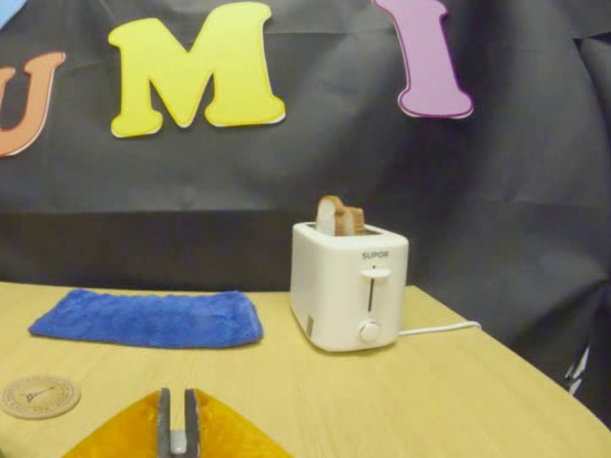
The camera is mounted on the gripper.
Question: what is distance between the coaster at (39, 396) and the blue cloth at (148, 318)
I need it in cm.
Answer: Looks like 23.5cm.

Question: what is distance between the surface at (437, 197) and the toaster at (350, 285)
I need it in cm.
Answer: Looks like 34.4cm.

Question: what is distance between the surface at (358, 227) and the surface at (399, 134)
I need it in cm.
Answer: Looks like 25.1cm.

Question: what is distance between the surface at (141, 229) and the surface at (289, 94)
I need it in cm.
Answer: Looks like 42.6cm.

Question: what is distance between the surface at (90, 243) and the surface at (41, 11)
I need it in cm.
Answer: Looks like 80.8cm.

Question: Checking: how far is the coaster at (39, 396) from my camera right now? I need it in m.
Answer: 0.249m or so.

